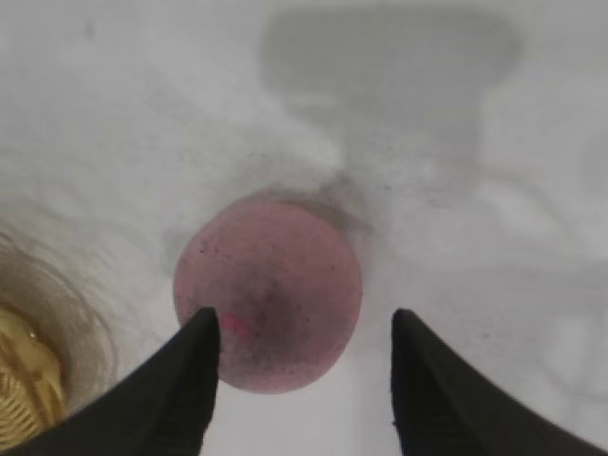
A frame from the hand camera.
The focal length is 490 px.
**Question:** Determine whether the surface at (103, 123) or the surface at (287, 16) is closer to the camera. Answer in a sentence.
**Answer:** The surface at (103, 123) and the surface at (287, 16) differ in depth, and the closer of them is the surface at (287, 16).

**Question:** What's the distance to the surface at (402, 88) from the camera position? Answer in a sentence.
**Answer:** The surface at (402, 88) sits 0.158 meters from the camera.

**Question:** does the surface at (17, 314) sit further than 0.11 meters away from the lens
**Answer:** yes

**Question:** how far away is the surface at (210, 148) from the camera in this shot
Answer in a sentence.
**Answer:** From where the picture was taken, the surface at (210, 148) is about 0.178 meters away.

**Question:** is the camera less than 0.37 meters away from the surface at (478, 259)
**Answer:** yes

